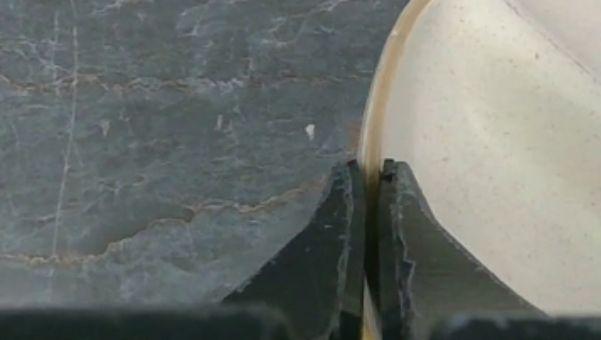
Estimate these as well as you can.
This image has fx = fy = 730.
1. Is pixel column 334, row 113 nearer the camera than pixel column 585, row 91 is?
nope
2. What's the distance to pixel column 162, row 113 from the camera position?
11 inches
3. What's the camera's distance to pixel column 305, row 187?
11 inches
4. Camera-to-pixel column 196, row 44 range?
11 inches
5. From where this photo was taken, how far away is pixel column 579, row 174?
7 inches
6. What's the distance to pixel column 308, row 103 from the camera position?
11 inches
